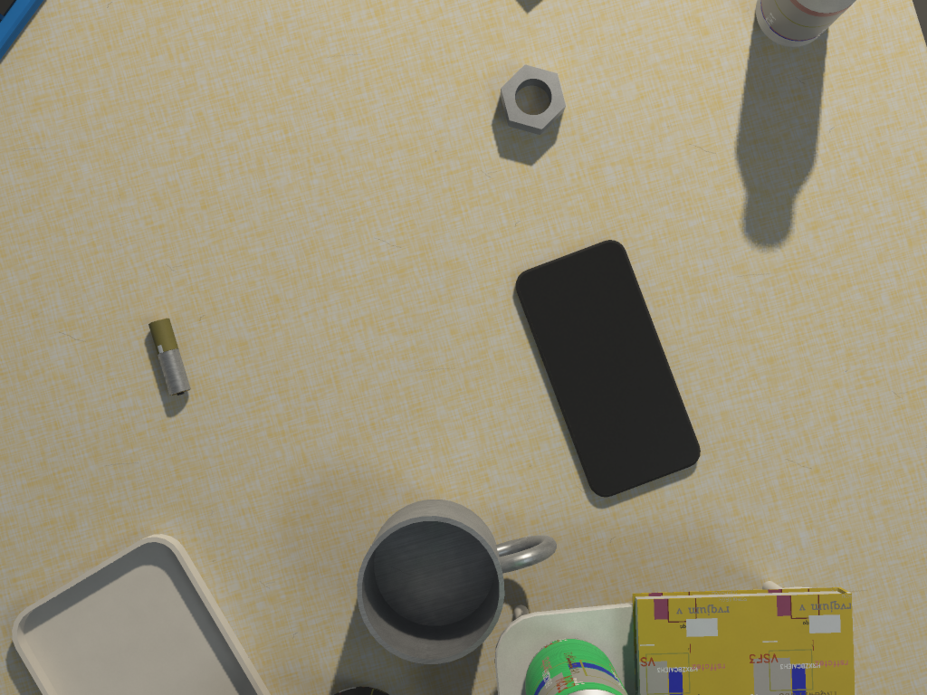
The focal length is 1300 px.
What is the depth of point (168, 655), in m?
0.866
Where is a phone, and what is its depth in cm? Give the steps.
Pixel: (607, 368)
Edges: (565, 255), (650, 480)
Span in pixels = √((650 - 565)² + (480 - 255)²) = 241 px
True span ≈ 16.0 cm
Depth = focal length · true span / span in pixels = 1300 · 16.0 / 241 = 86.3 cm
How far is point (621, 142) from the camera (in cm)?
87.7
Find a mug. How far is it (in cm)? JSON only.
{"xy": [438, 580], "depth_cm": 86.6}
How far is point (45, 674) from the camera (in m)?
0.865
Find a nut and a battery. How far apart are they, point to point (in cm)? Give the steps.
Nut: at (541, 81), depth ≈ 86.1 cm
Battery: at (169, 357), depth ≈ 86.0 cm
Offset across the image ≈ 30.6 cm
Depth offset = 86.1 - 86.0 = 0.1 cm
Total distance = √(offset across the image² + depth offset²) = √(30.6² + 0.1²) = 30.6 cm
